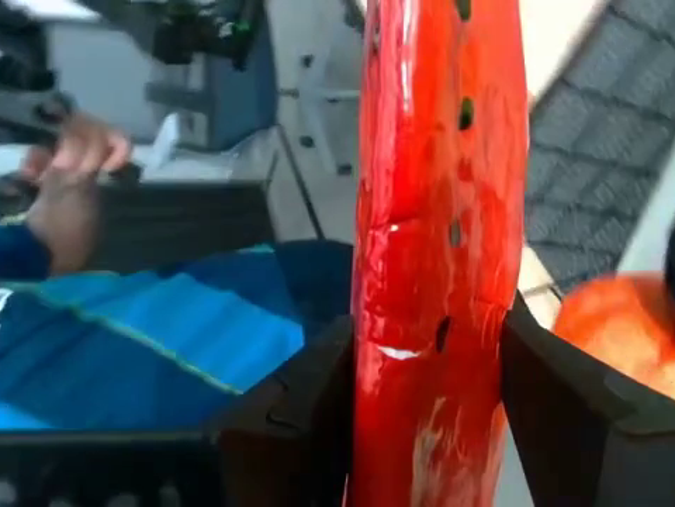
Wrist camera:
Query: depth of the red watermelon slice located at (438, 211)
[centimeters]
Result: 7.6 cm
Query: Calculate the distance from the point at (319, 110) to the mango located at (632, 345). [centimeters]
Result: 212.0 cm
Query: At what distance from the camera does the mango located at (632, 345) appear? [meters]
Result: 0.171 m
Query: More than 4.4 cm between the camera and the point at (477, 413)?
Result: yep
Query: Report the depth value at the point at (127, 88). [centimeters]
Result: 183.2 cm
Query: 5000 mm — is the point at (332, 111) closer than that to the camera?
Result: yep
